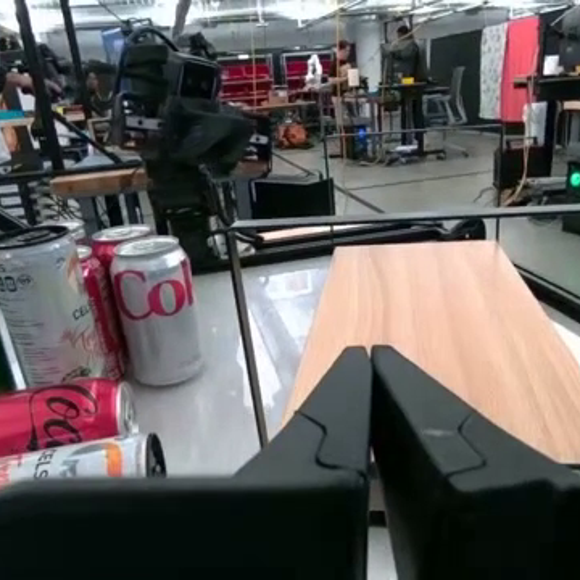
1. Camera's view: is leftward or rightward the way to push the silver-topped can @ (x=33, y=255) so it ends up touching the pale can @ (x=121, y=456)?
rightward
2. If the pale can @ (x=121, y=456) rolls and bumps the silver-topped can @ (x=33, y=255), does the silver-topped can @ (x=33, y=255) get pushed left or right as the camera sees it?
left
